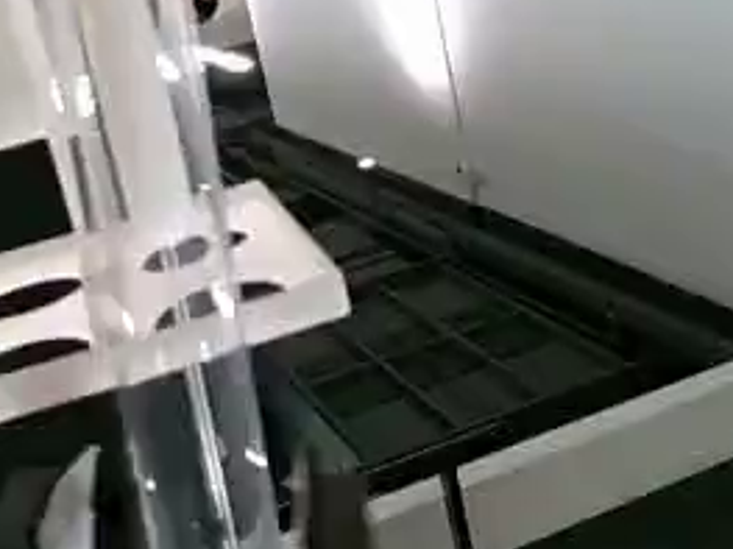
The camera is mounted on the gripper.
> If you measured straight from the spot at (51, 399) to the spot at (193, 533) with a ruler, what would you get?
28 millimeters
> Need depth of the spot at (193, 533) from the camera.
143 millimeters
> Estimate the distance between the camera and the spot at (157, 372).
138 millimeters
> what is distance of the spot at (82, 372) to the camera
153 millimeters
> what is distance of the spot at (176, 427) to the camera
140 millimeters
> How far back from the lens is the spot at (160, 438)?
140 millimeters
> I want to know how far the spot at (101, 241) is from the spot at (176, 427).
26 millimeters
